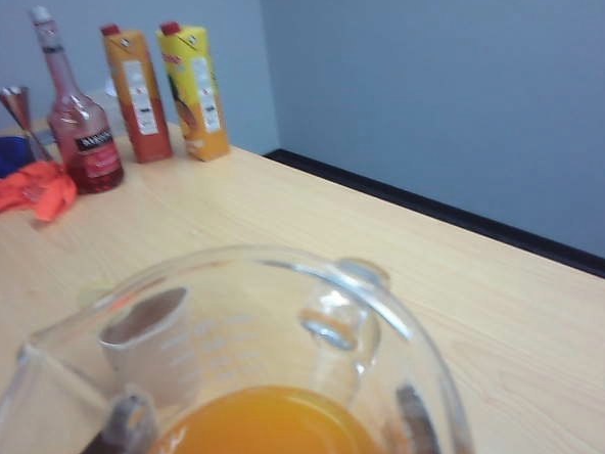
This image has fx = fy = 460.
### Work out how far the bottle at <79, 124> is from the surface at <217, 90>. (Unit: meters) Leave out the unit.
0.24

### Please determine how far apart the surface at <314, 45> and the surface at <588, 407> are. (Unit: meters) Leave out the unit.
2.03

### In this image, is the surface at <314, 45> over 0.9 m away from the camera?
Yes

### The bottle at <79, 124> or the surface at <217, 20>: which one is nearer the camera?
bottle at <79, 124>

